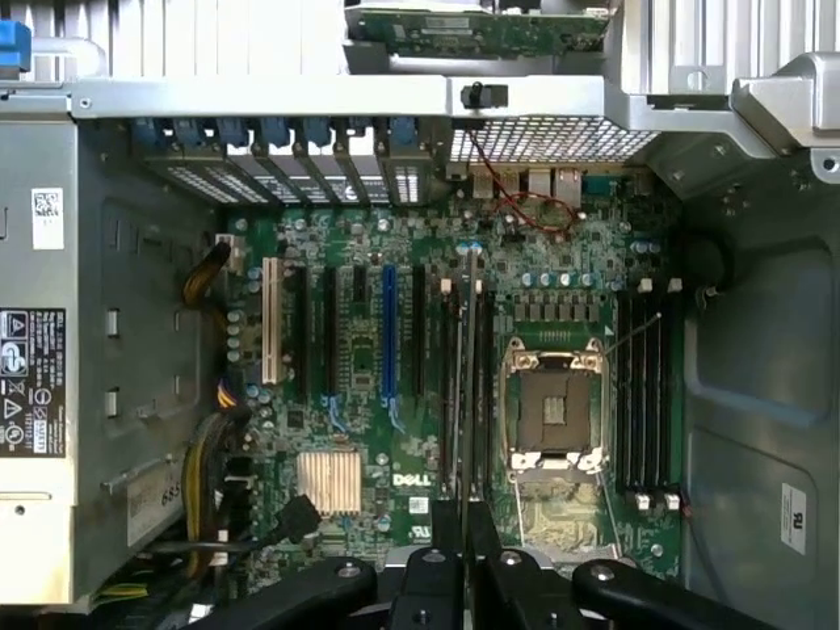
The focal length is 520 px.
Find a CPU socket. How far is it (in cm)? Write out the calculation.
Position in the image: (553, 390)
Edges: (554, 351), (554, 475)
Apparent size = 475 - 351 = 124 px
Real size: about 8.7 cm
Depth = focal length * real size / apparent size = 520 * 8.7 / 124 = 36.5 cm
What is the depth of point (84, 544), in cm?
22.9
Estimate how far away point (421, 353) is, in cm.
35.8
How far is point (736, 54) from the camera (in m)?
0.384
